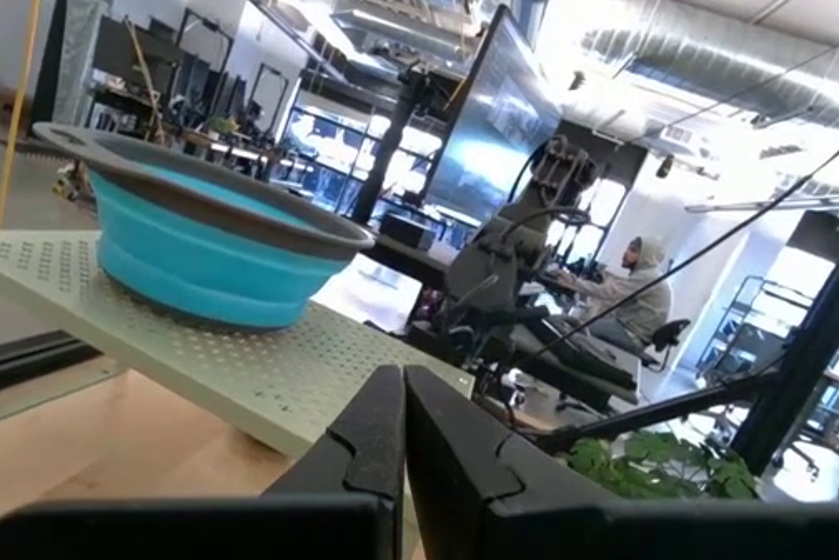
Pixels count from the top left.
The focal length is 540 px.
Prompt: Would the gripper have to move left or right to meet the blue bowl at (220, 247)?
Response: left

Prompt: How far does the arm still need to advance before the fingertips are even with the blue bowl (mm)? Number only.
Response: 179

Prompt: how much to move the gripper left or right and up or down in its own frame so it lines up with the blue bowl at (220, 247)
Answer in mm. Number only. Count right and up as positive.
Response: -79, -21

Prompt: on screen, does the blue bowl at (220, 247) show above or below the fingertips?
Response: above

